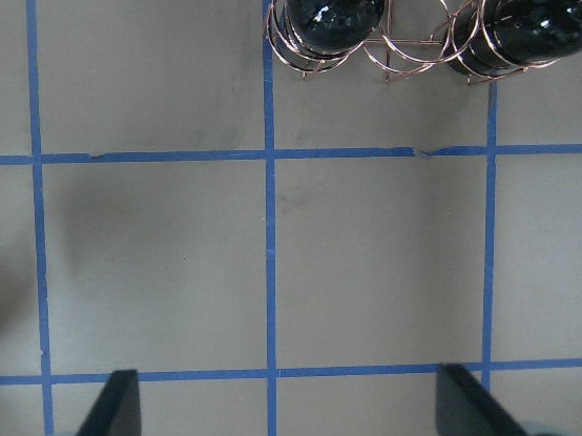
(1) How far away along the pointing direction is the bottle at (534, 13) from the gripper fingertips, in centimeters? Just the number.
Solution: 20.8
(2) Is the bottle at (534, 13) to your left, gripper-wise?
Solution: no
